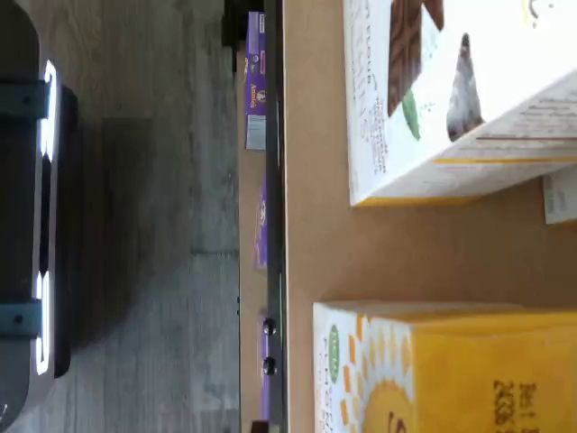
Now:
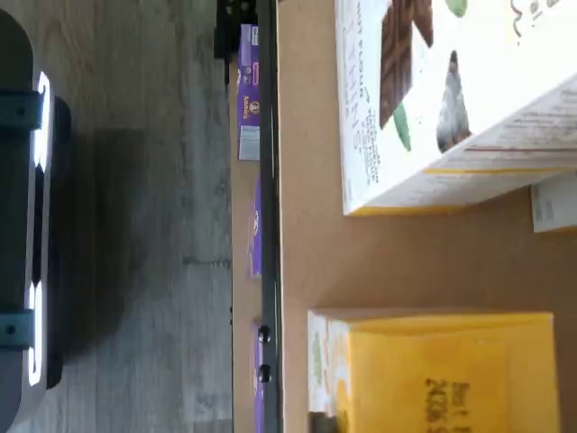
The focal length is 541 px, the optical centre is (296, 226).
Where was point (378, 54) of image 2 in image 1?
[386, 39]
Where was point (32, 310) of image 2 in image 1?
[40, 300]
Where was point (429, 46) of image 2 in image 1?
[440, 29]
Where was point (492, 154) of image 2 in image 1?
[505, 143]
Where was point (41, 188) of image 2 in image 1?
[48, 179]
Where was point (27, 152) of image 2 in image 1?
[34, 142]
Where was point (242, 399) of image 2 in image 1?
[250, 389]
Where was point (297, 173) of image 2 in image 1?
[302, 163]
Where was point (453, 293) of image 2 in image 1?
[462, 286]
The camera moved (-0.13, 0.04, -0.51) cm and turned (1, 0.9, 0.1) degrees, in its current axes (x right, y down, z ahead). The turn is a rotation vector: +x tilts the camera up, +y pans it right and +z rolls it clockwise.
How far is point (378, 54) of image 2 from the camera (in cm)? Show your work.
Same point in image 1: (386, 39)
Lens distortion: small
With the camera's turn undone = (386, 39) rotated by (-1, -0.9, -0.1) degrees = (376, 50)
Parallax in y = 50 - 54 = -4 px, too small to triangulate
Depth by eye ≈ 18.8 cm
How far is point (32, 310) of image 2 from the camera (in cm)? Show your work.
Same point in image 1: (40, 300)
Lens distortion: small
With the camera's turn undone = (40, 300) rotated by (-1, -0.9, -0.1) degrees = (29, 311)
Parallax in x = 29 - 32 = -3 px, too small to triangulate
Depth by eye ≈ 57.8 cm
